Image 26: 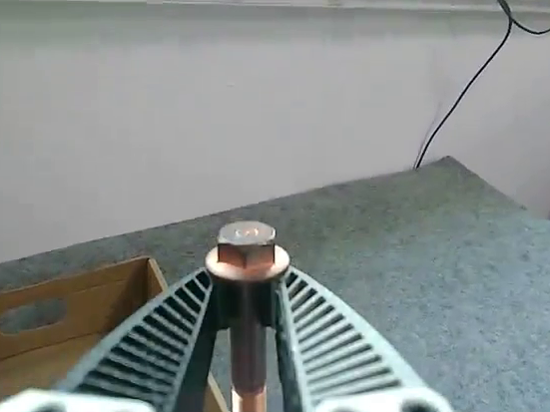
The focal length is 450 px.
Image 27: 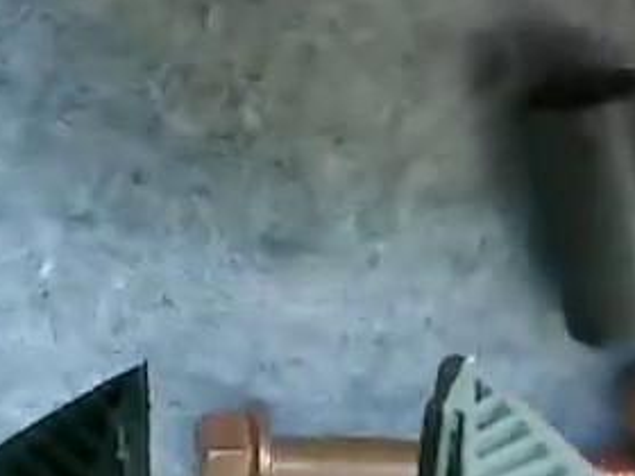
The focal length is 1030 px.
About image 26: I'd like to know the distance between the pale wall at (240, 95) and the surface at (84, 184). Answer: 17.2 centimeters or so.
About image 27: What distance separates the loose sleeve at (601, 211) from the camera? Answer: Roughly 13.2 centimeters from the viewpoint.
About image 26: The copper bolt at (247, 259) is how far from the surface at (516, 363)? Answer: I'd say 39.8 centimeters.
